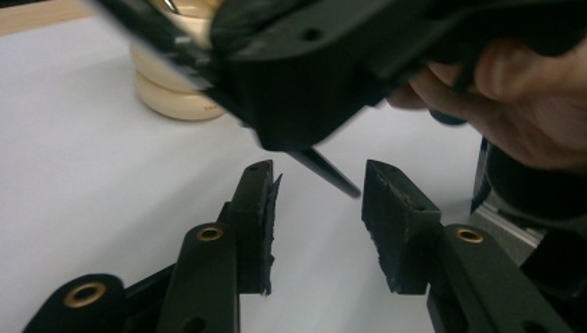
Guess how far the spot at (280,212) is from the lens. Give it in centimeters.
25.3 centimeters
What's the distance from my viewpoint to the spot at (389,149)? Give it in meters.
0.349 meters
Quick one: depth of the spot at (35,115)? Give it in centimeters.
25.2 centimeters
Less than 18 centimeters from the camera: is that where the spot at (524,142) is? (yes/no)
yes
